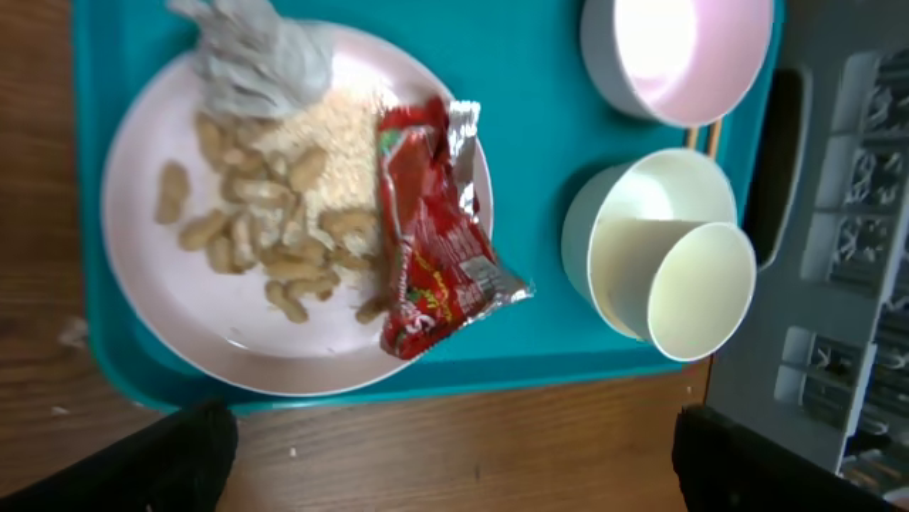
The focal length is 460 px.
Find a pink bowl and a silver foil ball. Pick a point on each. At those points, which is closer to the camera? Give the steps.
Pink bowl: at (675, 50), depth ≈ 30.4 cm
Silver foil ball: at (257, 64), depth ≈ 18.6 cm
Comparison: 18.6 < 30.4
Closer: silver foil ball
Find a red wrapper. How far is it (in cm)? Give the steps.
Location: (433, 229)
Opposite edges: (396, 109), (458, 329)
Span in pixels = √((458 − 396)² + (329 − 109)²) = 229 px
Physical span ≈ 11.5 cm
Distance from the camera = focal length × physical span ÷ span in pixels = 460 × 11.5 ÷ 229 = 23.1 cm
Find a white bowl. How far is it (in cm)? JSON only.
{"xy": [611, 235], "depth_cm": 27.3}
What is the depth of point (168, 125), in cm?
20.8
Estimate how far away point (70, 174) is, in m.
0.208
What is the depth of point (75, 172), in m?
0.209
